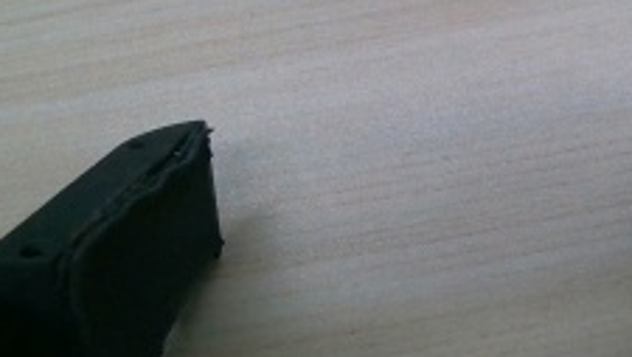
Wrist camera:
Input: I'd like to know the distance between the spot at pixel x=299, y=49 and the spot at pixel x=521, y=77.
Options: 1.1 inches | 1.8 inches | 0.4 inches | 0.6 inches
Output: 1.8 inches
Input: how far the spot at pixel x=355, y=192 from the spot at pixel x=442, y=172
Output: 0.6 inches
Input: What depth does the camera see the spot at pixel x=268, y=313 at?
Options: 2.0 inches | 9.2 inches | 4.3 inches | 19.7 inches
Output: 4.3 inches
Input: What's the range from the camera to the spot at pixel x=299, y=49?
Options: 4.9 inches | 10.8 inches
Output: 4.9 inches
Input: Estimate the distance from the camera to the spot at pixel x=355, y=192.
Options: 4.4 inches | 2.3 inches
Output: 4.4 inches
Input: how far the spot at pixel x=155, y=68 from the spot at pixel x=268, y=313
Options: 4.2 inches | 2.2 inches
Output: 2.2 inches
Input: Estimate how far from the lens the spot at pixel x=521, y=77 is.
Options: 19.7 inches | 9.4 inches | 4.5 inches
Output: 4.5 inches
